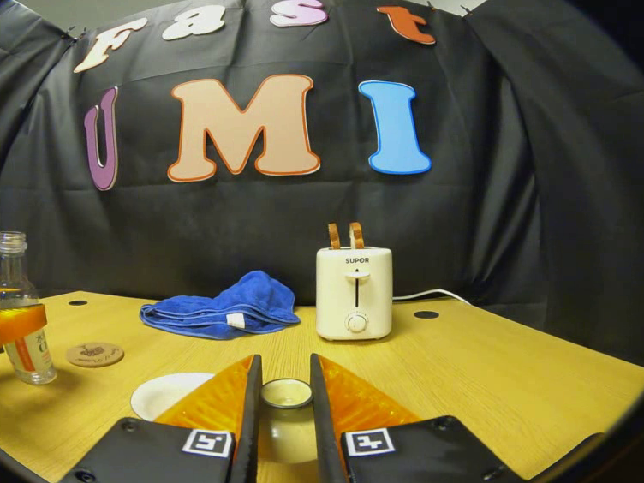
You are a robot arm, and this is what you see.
The camera sees point (x=141, y=328) at a depth of 43.9 cm.
Taking depth into account, the lid at pixel (x=286, y=394) and the toaster at pixel (x=354, y=293) are 33.9 cm apart.
Between the toaster at pixel (x=354, y=293) and the lid at pixel (x=286, y=394), the one more in the foreground is the lid.
Point (x=232, y=150) lies at a distance from point (x=209, y=81) of about 25.6 cm.
The range from the camera to point (x=262, y=254) is 68.5 cm.
The camera is separated from point (x=232, y=150) by 62.5 cm.
In this image, the depth of point (x=307, y=318) is roughly 62.5 cm.
